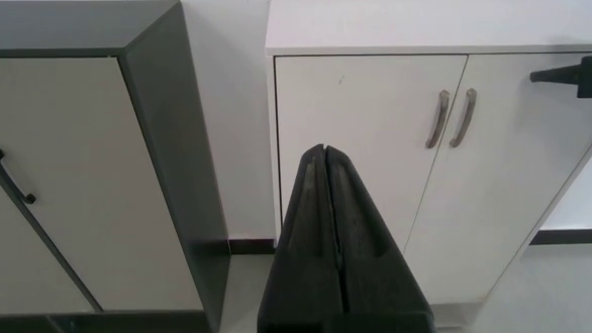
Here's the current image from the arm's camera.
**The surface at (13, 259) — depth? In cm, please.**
65.2 cm

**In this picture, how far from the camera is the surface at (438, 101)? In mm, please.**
449 mm

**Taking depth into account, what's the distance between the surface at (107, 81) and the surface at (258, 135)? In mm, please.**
404 mm

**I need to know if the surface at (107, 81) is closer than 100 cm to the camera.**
yes

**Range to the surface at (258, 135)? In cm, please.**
79.5 cm

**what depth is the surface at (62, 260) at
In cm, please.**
65.2 cm

